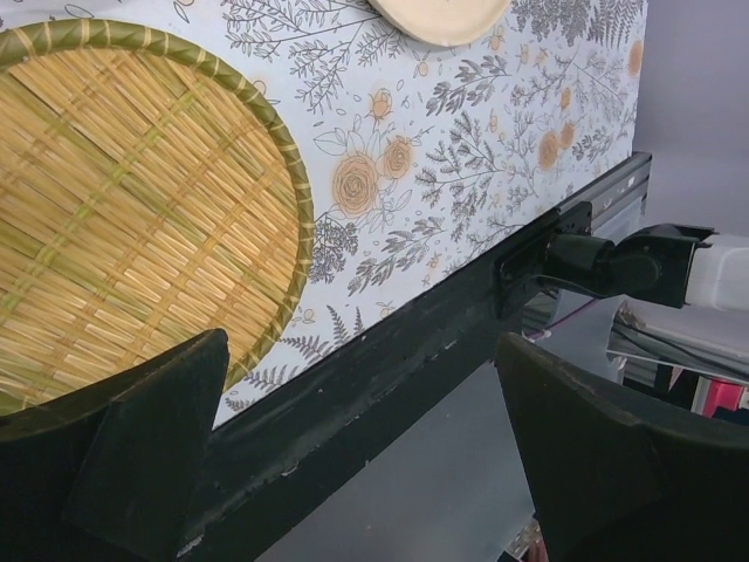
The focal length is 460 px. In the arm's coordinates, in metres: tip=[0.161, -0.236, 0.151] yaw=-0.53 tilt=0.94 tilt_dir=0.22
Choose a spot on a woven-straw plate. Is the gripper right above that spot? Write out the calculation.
Woven-straw plate: pixel (157, 225)
Spot straight below the gripper: (192, 269)
Offset right in the image: about -0.014 m
Offset up in the image: about 0.024 m
Image right, in the arm's axes = (cos(yaw), sin(yaw)) = (cos(-0.53), sin(-0.53)) = (0.863, -0.506)
Image up, in the arm's axes = (-sin(yaw), cos(yaw)) = (0.506, 0.863)
Move = offset right * image right + offset up * image up = -0.014 * (0.863, -0.506) + 0.024 * (0.506, 0.863) = (0.000, 0.028) m
Target = tip + move = (0.161, -0.236) + (0.000, 0.028) = (0.161, -0.208) m
Distance to move = sqrt(0.000^2 + 0.028^2) = 0.028 m
Lined up (within 0.02 m)? 0.028 >= 0.02, so no
